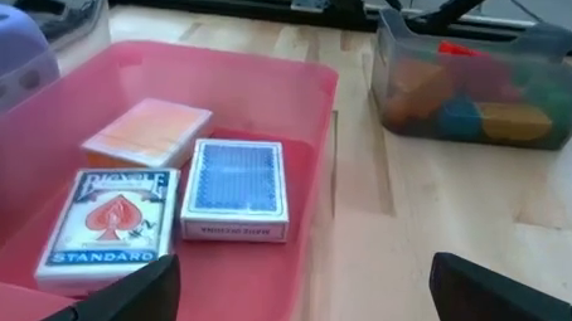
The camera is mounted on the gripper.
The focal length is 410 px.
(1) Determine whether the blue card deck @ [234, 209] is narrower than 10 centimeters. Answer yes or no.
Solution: yes
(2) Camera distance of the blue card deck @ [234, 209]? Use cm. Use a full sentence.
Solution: The blue card deck @ [234, 209] lies at roughly 25.4 centimeters from the camera.
